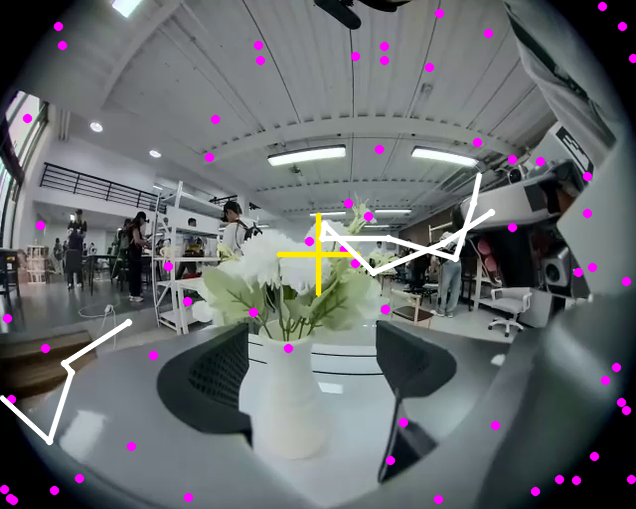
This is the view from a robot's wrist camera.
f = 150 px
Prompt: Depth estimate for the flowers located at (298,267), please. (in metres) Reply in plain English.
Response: The depth is 0.12 m.

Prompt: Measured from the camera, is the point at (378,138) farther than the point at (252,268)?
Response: yep

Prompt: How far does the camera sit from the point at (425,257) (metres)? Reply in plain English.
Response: Roughly 3.36 m.

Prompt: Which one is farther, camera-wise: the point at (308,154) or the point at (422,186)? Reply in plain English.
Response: The point at (422,186).

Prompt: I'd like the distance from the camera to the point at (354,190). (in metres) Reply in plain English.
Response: 3.97 m or so.

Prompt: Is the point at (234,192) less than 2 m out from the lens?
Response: nope

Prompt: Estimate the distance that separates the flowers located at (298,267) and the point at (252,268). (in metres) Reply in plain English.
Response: ~0.04 m

